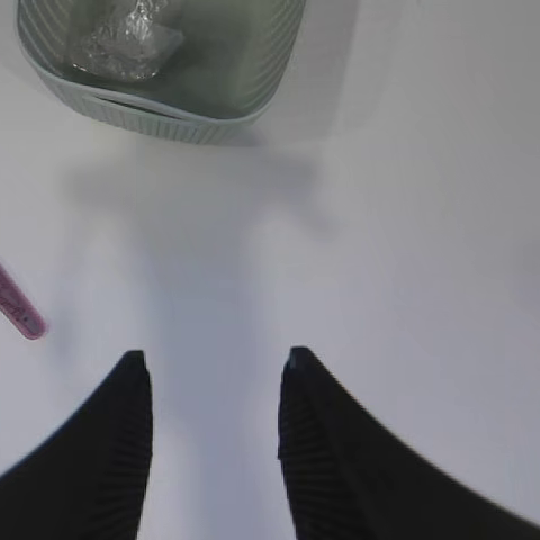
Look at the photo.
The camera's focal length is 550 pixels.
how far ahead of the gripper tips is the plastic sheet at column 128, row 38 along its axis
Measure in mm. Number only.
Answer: 283
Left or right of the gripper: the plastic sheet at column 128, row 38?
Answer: left
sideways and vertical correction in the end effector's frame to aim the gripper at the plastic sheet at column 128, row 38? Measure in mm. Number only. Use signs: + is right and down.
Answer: (-49, -48)
